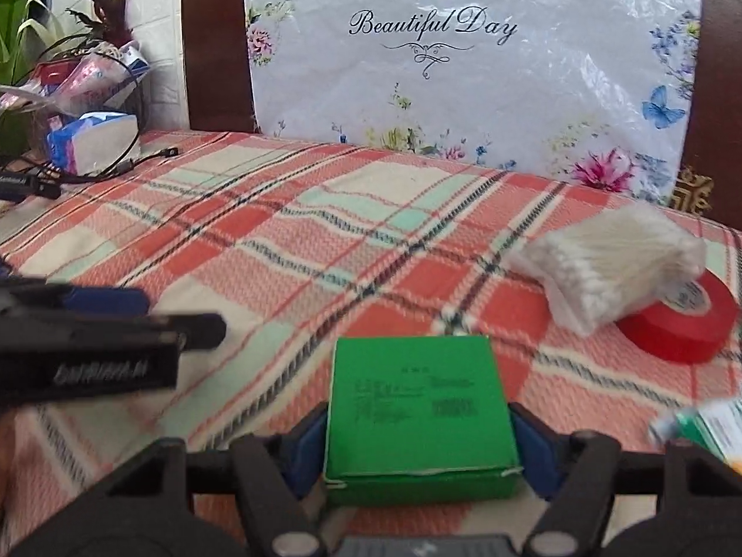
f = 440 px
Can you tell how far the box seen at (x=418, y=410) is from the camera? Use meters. 0.12 m
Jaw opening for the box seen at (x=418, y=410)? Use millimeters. 50 mm
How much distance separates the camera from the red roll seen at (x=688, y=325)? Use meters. 0.18 m
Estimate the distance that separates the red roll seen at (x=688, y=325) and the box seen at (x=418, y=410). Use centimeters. 14 cm
